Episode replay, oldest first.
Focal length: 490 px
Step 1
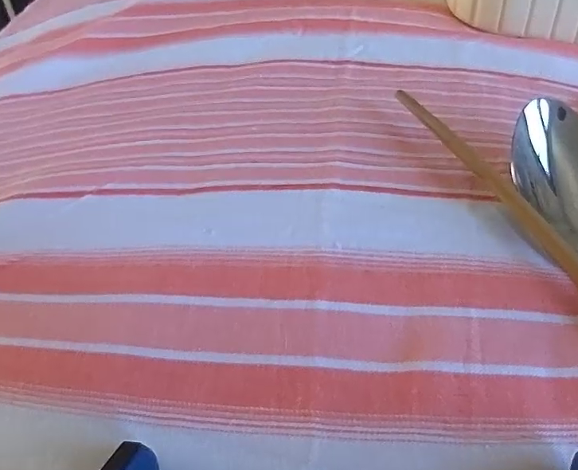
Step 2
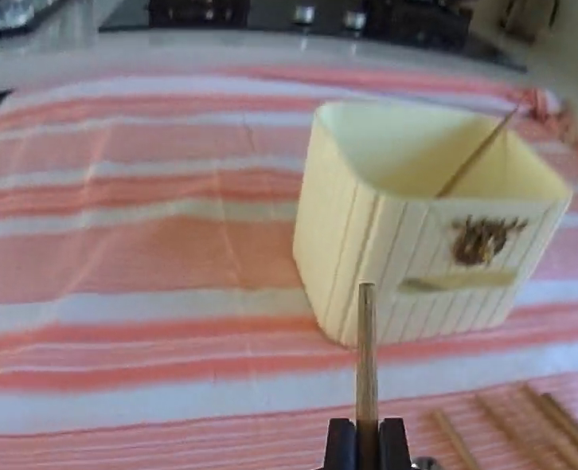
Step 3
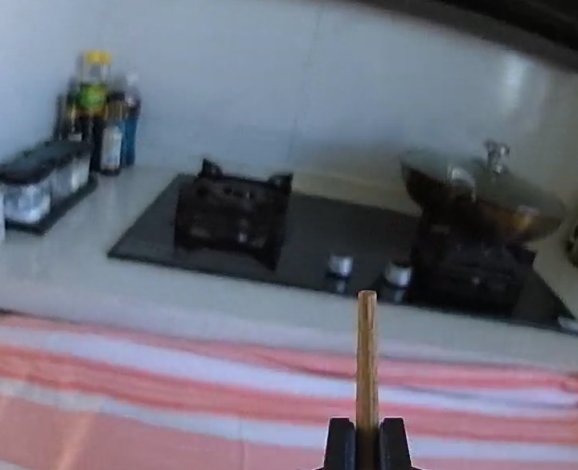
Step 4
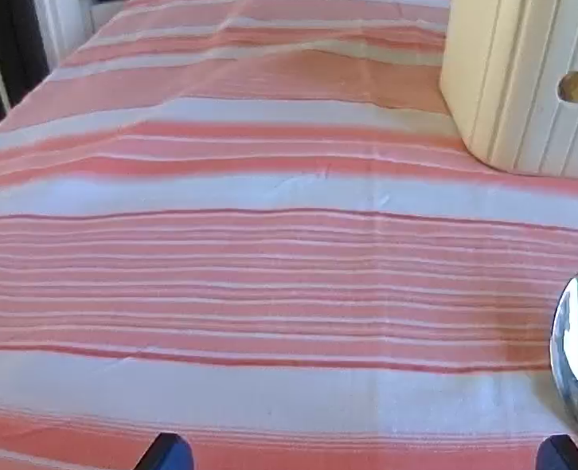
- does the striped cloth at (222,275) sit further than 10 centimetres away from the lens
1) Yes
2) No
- 1
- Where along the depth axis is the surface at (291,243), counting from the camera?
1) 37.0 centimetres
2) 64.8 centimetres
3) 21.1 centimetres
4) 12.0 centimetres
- 3
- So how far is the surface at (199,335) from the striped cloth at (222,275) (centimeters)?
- 3.1 centimetres
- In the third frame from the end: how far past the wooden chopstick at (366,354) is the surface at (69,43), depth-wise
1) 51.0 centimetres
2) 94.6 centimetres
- 1
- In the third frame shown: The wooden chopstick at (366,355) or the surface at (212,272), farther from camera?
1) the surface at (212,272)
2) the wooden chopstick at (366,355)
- 1
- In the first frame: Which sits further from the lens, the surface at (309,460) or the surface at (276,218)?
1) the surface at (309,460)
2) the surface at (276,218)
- 2
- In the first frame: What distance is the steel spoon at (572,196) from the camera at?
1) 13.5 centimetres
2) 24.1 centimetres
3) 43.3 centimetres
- 1
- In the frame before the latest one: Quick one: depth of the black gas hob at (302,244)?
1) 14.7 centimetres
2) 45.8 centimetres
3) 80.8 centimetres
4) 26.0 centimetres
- 3
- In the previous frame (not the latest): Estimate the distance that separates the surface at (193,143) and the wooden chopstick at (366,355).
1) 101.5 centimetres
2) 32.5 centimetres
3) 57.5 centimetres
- 1
